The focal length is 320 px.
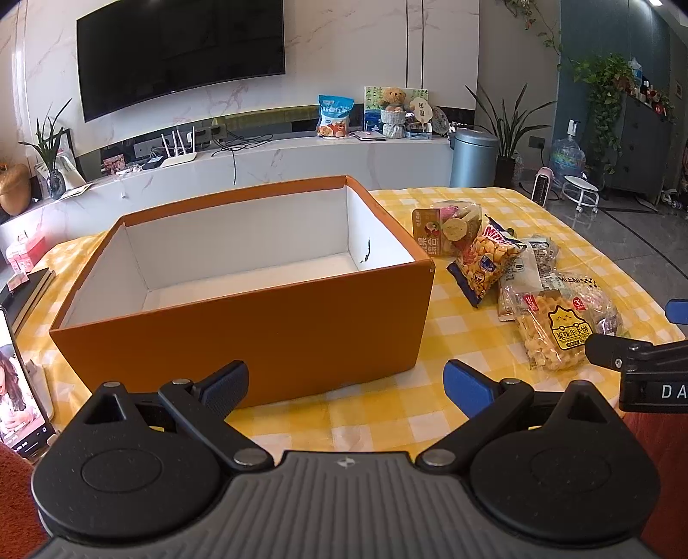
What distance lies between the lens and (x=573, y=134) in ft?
5.614

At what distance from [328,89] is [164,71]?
906 millimetres

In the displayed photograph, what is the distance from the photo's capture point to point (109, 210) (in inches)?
54.89

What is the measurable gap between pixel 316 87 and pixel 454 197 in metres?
1.312

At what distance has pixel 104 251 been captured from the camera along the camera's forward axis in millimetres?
256

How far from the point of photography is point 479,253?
34.3 centimetres

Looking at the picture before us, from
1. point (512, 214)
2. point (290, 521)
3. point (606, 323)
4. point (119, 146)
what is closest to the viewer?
point (290, 521)

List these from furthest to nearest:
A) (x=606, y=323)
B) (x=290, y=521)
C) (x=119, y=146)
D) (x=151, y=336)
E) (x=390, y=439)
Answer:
1. (x=119, y=146)
2. (x=606, y=323)
3. (x=390, y=439)
4. (x=151, y=336)
5. (x=290, y=521)

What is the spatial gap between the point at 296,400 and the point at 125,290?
22.6cm

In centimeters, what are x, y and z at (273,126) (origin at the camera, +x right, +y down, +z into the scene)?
(-40.0, -90.2, 159.5)

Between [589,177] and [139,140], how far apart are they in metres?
2.925

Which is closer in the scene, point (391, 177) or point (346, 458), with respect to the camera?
point (346, 458)

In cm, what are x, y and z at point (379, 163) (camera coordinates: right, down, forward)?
(17.4, -65.1, 158.4)

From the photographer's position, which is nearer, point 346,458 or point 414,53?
point 346,458

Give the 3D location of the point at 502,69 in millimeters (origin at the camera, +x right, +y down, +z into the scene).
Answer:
(1027, -1433, 1557)

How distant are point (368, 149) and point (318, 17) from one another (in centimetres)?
81.5

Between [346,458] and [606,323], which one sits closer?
[346,458]

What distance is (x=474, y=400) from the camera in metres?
0.108

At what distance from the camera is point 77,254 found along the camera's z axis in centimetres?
48.2

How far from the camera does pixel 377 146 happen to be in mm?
1530

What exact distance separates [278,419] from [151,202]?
1.645 meters

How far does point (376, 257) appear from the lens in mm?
321

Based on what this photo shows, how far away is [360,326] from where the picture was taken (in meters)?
0.230
